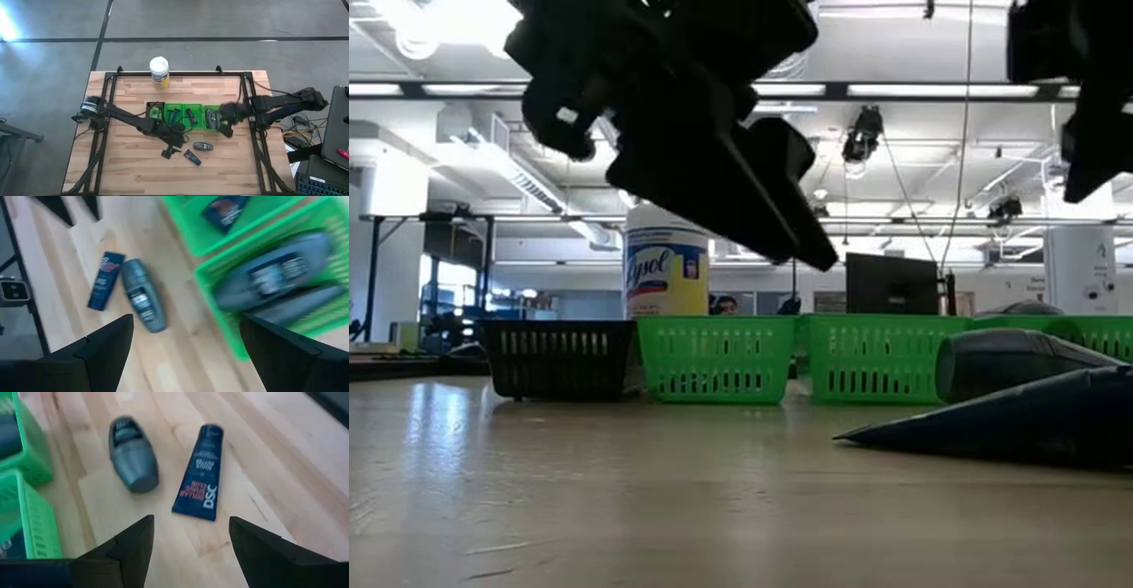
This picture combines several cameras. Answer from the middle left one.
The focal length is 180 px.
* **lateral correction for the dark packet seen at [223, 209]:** right
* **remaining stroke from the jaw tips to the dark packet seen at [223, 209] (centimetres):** 16.3
